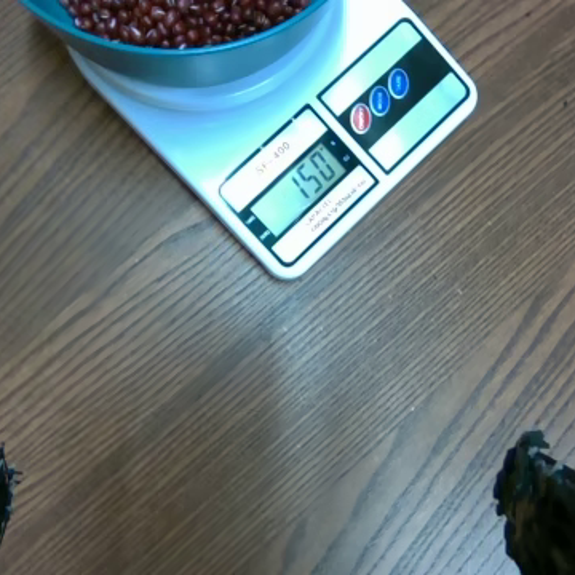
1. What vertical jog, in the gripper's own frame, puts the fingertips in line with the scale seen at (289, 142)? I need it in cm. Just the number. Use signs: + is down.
-2.2
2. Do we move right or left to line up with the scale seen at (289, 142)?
right
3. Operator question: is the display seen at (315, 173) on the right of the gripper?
Yes
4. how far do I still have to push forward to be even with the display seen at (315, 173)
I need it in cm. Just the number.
19.7
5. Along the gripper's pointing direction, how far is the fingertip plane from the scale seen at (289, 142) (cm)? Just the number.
20.3
